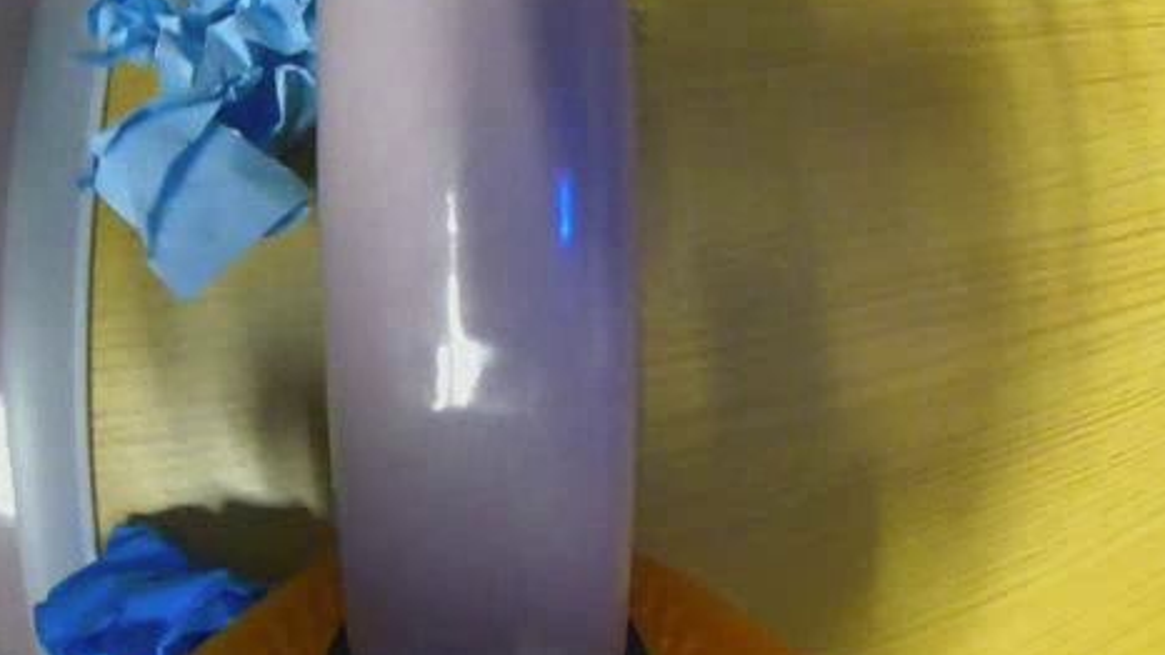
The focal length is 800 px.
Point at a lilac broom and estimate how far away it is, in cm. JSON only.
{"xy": [468, 303], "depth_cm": 8.8}
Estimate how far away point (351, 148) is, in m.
0.094
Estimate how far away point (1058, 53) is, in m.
0.155
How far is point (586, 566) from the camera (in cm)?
9.2
